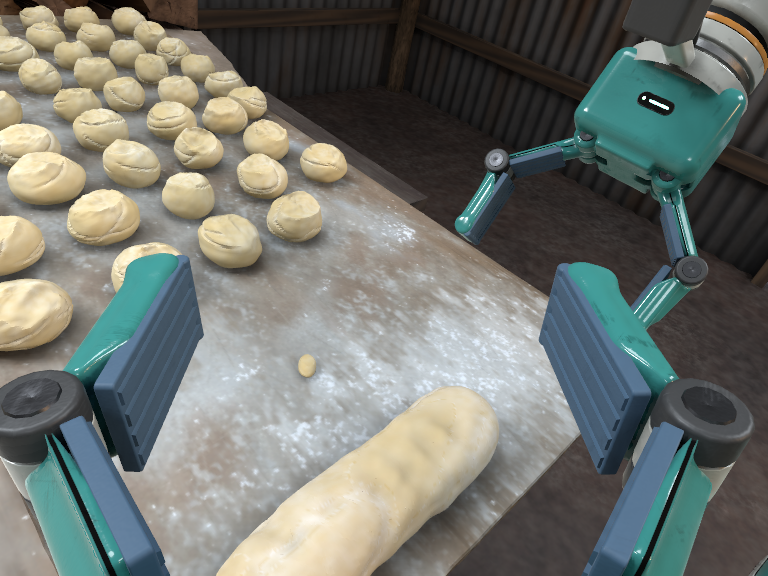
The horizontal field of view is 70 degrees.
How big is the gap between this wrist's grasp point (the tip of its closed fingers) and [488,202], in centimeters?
20.8

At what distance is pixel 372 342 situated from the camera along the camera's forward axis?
447mm

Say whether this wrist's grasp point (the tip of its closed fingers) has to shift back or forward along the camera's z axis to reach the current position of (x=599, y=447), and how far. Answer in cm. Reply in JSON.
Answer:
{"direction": "back", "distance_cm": 2.5}

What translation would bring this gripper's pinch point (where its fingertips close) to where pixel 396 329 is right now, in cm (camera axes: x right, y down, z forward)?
(1.3, 3.1, 32.9)

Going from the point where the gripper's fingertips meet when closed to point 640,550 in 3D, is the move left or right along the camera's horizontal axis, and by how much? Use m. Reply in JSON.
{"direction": "right", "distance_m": 0.037}

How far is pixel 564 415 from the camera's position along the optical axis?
1.391ft

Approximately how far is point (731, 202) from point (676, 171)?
2.26m

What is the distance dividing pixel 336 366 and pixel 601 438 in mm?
322

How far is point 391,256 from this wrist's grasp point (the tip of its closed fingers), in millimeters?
414

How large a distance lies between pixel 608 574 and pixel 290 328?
0.38 m

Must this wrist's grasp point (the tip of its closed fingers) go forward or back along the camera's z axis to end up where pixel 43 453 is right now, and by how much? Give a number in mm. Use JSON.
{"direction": "back", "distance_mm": 48}

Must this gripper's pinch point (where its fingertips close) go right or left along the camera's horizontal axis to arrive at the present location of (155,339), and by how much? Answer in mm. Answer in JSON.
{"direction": "left", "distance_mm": 44}

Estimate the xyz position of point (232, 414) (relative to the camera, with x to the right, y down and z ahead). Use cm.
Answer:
(-10.2, 8.5, 36.8)

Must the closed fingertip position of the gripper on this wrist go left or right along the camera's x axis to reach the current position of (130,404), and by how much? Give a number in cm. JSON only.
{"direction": "left", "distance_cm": 4.4}

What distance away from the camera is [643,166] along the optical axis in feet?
0.94

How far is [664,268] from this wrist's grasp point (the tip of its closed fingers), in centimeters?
20.8

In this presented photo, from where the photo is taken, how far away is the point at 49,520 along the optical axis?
8.2 cm

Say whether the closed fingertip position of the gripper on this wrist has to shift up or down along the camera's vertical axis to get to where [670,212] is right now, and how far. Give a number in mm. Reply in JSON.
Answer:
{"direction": "up", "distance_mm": 44}

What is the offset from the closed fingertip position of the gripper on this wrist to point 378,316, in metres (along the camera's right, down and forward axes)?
(-0.002, 0.020, 0.338)

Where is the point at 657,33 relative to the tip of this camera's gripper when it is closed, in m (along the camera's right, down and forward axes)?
(0.113, -0.107, 0.085)
